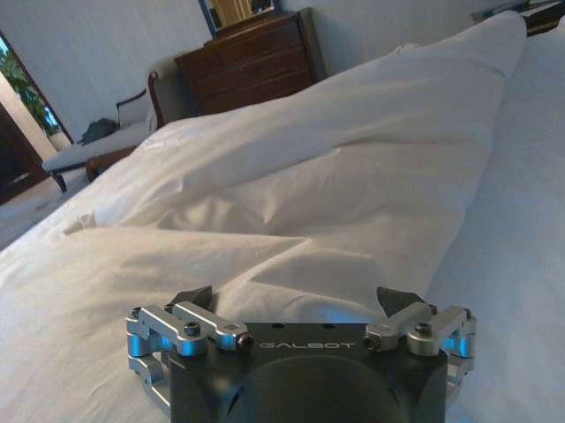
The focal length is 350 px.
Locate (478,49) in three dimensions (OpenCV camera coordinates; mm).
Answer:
(413, -340, 710)

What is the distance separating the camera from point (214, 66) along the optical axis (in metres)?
2.892

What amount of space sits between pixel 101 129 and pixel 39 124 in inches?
71.84

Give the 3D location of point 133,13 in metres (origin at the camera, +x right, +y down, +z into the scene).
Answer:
(-1.366, -1.887, 3.228)

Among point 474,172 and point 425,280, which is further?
point 474,172

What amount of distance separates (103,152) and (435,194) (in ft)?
11.403

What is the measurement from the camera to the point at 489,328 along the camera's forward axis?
374 mm

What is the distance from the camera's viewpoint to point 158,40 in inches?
130.65

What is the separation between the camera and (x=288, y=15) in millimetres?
2635

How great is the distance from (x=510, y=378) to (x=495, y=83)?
63.3 cm

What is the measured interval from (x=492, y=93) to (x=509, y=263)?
0.427m

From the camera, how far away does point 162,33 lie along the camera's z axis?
10.726 ft

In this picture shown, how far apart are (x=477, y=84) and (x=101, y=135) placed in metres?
3.785

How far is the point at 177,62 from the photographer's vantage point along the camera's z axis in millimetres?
2946

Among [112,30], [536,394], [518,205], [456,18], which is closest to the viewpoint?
[536,394]

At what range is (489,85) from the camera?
2.276 ft

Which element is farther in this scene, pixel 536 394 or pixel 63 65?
pixel 63 65

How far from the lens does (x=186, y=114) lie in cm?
329.6

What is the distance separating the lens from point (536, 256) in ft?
1.425

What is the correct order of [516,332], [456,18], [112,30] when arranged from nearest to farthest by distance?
[516,332], [456,18], [112,30]

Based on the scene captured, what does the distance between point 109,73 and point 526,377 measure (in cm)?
421.1

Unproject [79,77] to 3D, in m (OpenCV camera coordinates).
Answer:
(-2.165, -1.479, 3.731)

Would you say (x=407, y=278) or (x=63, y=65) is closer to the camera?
(x=407, y=278)
